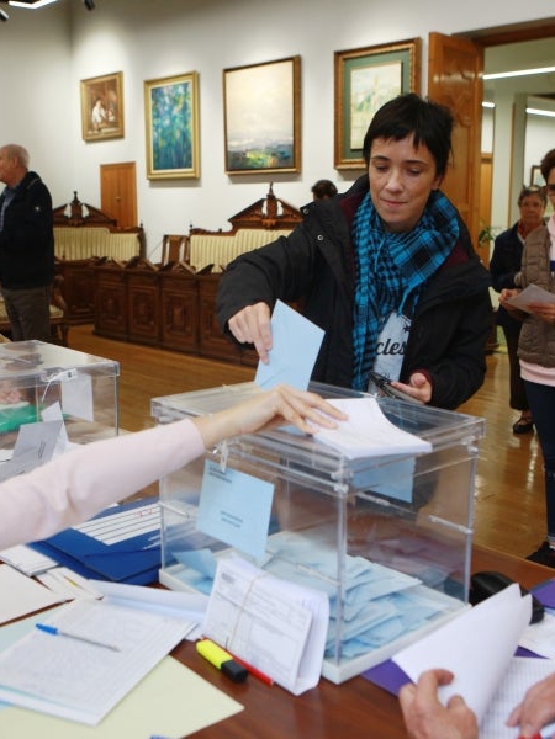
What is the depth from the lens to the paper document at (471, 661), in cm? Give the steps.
Edges: (502, 589), (445, 704)
Actual size across the line of sight ≈ 16.1 cm
Size in pixels = sqrt((502 - 445)^2 + (704 - 589)^2) = 128 px
Focal length ≈ 820 px
Distance = focal length * actual size / size in pixels = 820 * 16.1 / 128 = 103.1 cm
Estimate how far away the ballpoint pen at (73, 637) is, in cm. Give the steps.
Edges: (35, 625), (120, 650)
Actual size across the line of sight ≈ 13.5 cm
Size in pixels = sqrt((120 - 35)^2 + (650 - 625)^2) = 89 px
Distance = focal length * actual size / size in pixels = 820 * 13.5 / 89 = 124.4 cm
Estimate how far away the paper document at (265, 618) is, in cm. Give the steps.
Edges: (207, 603), (325, 652)
Actual size across the line of sight ≈ 17.7 cm
Size in pixels = sqrt((325 - 207)^2 + (652 - 603)^2) = 128 px
Distance = focal length * actual size / size in pixels = 820 * 17.7 / 128 = 113.4 cm
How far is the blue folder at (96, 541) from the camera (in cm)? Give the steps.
Edges: (31, 545), (160, 544)
Actual size across the line of sight ≈ 24.0 cm
Size in pixels = sqrt((160 - 31)^2 + (545 - 544)^2) = 129 px
Distance = focal length * actual size / size in pixels = 820 * 24.0 / 129 = 152.6 cm
